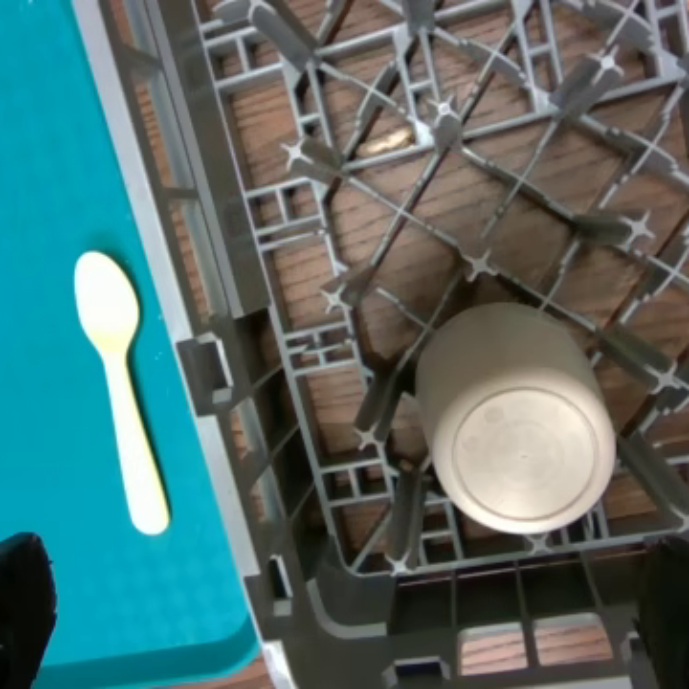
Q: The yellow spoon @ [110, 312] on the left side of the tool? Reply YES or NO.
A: YES
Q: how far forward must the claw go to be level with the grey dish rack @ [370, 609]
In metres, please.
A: 0.145 metres
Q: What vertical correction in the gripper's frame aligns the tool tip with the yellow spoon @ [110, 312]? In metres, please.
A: 0.051 metres down
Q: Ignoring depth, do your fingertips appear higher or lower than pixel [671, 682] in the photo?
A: higher
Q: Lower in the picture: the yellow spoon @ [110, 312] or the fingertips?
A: the fingertips
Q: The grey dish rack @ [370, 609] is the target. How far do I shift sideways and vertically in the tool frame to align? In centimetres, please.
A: 1.2 centimetres right, then 16.8 centimetres down
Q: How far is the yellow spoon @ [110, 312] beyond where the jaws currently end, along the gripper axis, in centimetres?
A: 23.0 centimetres
